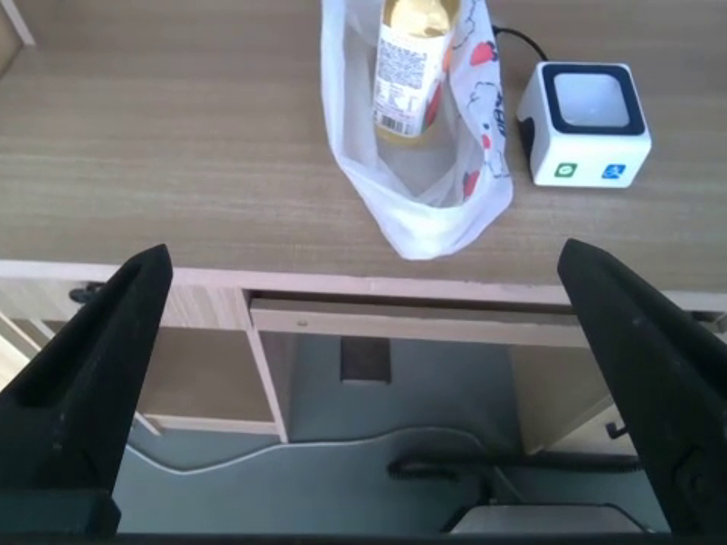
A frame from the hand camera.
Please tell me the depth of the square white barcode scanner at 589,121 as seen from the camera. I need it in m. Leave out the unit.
0.501

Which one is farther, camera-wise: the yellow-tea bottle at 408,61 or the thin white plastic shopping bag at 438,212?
yellow-tea bottle

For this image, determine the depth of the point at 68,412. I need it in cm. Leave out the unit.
7.5

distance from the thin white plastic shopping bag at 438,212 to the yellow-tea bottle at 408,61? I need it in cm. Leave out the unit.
17.1

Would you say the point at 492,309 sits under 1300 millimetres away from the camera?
yep

